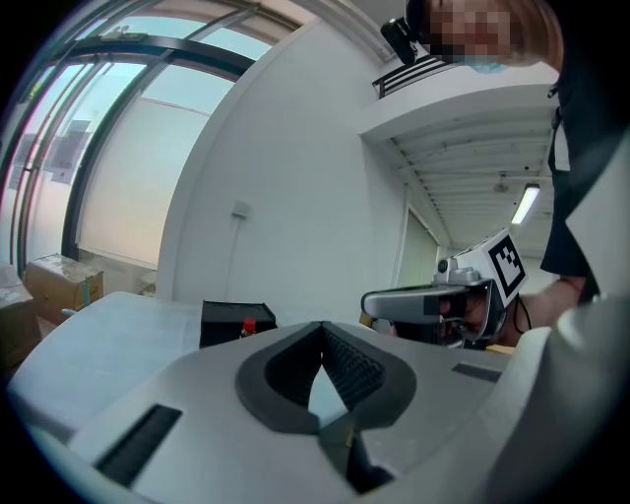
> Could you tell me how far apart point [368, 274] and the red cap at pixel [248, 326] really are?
1.42 m
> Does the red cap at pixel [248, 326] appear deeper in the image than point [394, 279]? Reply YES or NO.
NO
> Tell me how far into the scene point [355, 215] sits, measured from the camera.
1.36 m
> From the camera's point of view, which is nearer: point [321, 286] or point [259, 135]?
point [259, 135]
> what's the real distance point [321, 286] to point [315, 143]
1.15 m
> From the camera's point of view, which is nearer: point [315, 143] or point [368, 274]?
point [315, 143]
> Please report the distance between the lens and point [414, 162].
1.81 m
